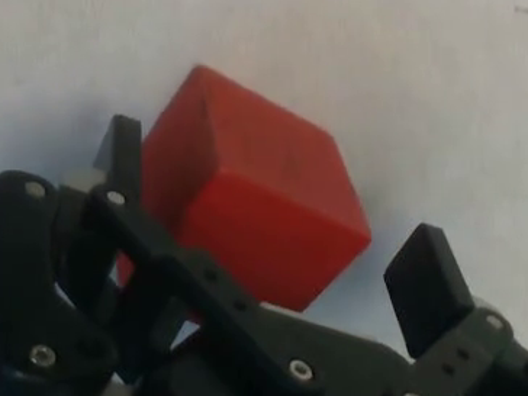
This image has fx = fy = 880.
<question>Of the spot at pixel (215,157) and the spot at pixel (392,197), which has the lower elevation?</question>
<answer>the spot at pixel (392,197)</answer>
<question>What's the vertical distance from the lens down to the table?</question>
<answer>22.0 cm</answer>
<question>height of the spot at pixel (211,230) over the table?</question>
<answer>5.2 cm</answer>
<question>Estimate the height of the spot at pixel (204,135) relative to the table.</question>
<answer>3.3 cm</answer>
